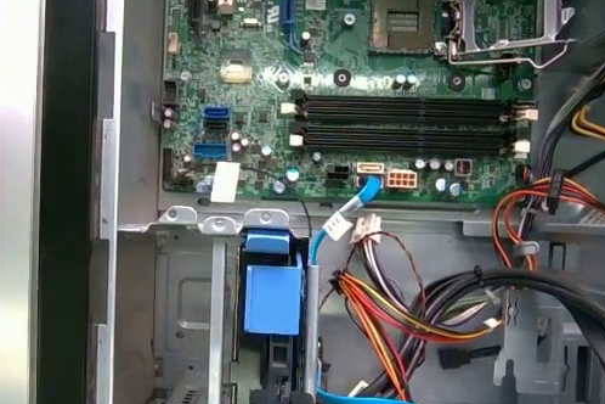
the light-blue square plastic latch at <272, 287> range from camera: 18.5 cm
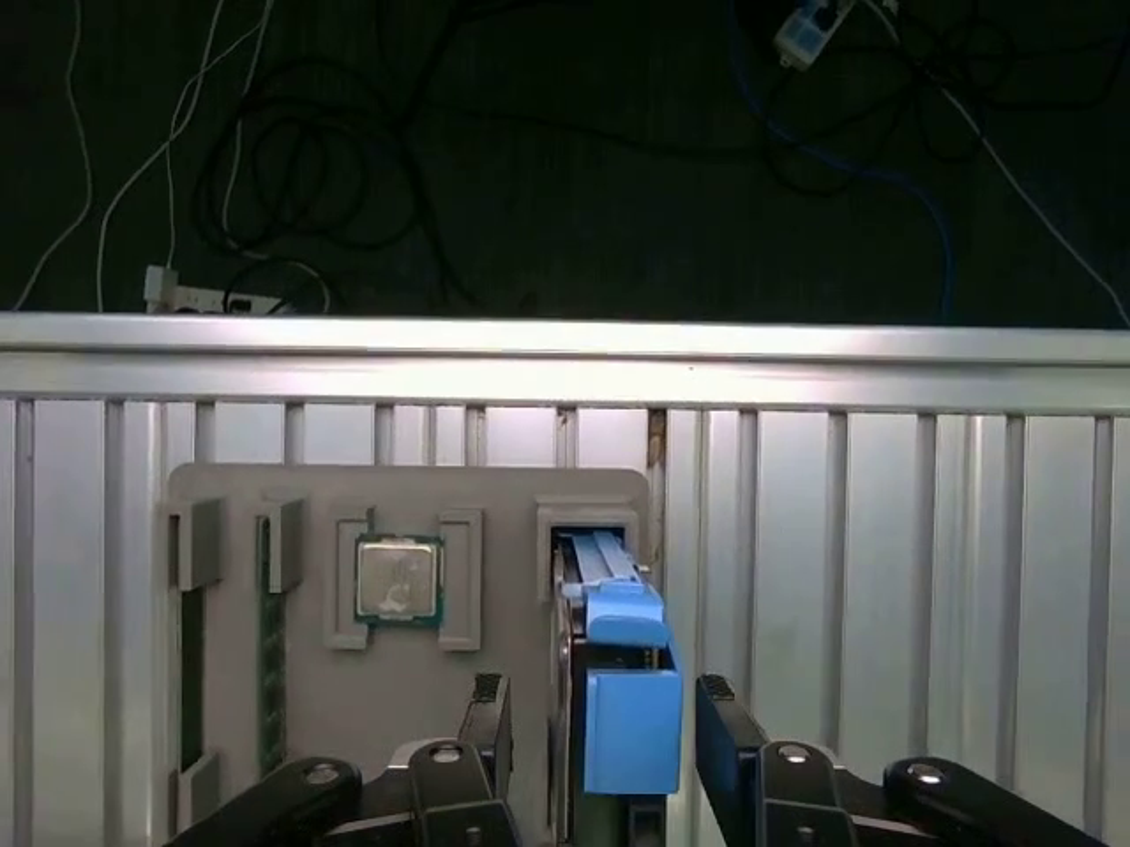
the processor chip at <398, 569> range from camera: 28.6 cm
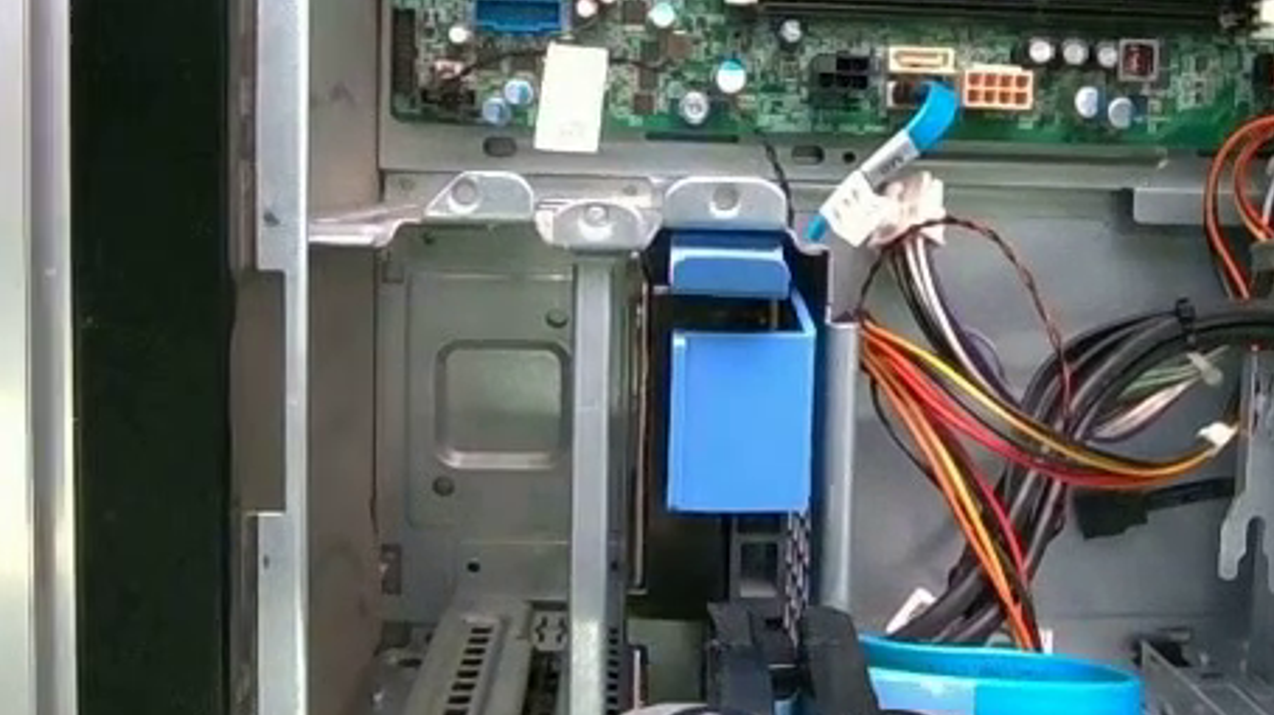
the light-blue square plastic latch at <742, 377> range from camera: 15.8 cm
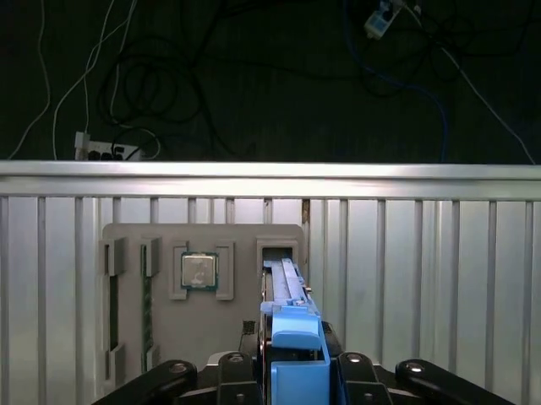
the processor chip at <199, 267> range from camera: 33.1 cm
